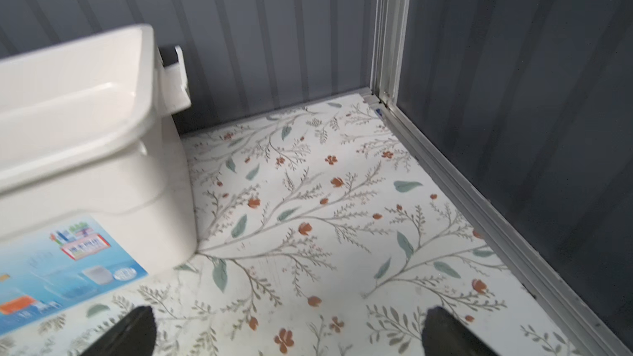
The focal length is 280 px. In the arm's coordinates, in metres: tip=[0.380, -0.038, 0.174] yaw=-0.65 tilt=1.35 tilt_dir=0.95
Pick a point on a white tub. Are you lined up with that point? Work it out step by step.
White tub: at (54, 178)
Going straight down, the gripper lands: below the image
Offset right in the image ≈ -0.149 m
Offset up in the image ≈ 0.092 m
Image right, in the arm's axes = (cos(yaw), sin(yaw)) = (cos(-0.65), sin(-0.65)) = (0.796, -0.605)
Image up, in the arm's axes = (-sin(yaw), cos(yaw)) = (0.605, 0.796)
Move = offset right × image right + offset up × image up = -0.149 × (0.796, -0.605) + 0.092 × (0.605, 0.796) = (-0.063, 0.163) m
Target = tip + move = (0.380, -0.038) + (-0.063, 0.163) = (0.317, 0.125) m
Length of the move = √((-0.063)² + 0.163²) = 0.175 m
Lined up (within 0.02 m)? 0.175 ≥ 0.02, so no
